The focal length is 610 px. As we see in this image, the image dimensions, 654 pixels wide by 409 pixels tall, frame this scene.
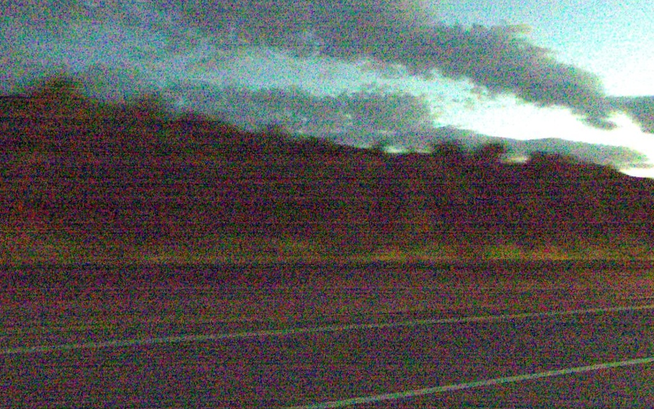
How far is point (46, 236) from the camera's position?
1224 inches

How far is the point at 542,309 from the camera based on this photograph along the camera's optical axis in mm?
12181

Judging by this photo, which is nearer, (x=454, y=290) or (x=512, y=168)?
(x=454, y=290)

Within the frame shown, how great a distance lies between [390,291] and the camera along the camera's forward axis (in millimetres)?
11553

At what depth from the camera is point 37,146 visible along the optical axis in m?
33.3

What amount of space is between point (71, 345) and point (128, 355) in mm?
942

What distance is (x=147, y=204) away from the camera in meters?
34.0

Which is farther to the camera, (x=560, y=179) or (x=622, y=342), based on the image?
(x=560, y=179)

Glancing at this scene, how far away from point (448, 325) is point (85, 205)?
26836 millimetres

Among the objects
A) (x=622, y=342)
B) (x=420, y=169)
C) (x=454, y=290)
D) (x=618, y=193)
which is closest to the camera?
(x=622, y=342)

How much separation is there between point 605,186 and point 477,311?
49.9 m

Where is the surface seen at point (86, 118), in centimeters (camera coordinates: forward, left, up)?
(3500, 1350, 463)

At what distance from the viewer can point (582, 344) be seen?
845 centimetres

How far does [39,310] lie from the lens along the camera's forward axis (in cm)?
858

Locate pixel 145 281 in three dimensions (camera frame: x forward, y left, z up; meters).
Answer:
(9.41, 2.78, -1.13)

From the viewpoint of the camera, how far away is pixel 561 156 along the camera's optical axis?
55.4 m

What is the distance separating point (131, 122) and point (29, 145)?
5647 mm

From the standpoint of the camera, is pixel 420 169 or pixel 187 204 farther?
pixel 420 169

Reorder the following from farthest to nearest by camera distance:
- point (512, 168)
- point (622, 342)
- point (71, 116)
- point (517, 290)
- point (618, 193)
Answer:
point (618, 193) > point (512, 168) > point (71, 116) > point (517, 290) > point (622, 342)

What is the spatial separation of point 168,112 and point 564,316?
32.7 m

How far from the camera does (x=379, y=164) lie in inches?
1743

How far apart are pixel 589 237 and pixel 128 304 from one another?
1973 inches

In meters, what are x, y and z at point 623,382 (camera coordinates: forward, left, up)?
(6.21, -3.09, -1.78)
